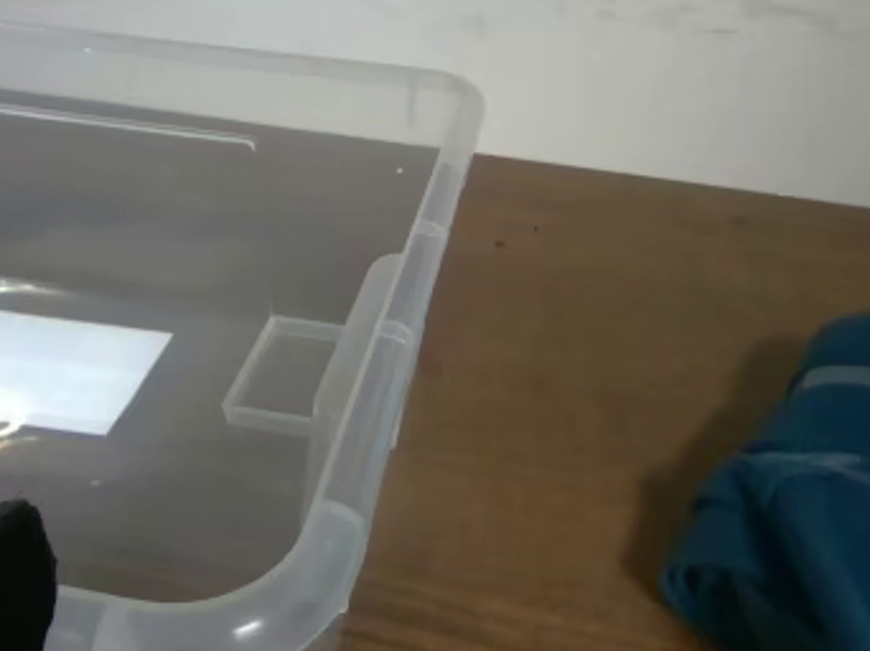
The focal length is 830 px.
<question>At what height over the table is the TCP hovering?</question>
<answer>The drop is 16.9 cm.</answer>
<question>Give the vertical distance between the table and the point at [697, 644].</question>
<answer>Its height is 0.0 cm.</answer>
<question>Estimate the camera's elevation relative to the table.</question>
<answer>It's 24.6 cm up.</answer>
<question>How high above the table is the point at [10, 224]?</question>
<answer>Its height is 3.2 cm.</answer>
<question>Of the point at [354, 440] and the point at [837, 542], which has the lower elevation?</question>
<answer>The point at [837, 542] is lower.</answer>
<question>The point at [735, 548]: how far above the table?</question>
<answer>Its height is 4.2 cm.</answer>
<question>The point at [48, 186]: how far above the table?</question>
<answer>Its height is 5.6 cm.</answer>
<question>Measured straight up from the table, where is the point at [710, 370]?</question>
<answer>Its height is 0.0 cm.</answer>
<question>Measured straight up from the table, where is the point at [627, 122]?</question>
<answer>Its height is 3.7 cm.</answer>
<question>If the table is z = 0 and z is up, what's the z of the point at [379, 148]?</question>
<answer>It's 9.6 cm up.</answer>
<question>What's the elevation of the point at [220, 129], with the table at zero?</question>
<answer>It's 9.6 cm up.</answer>
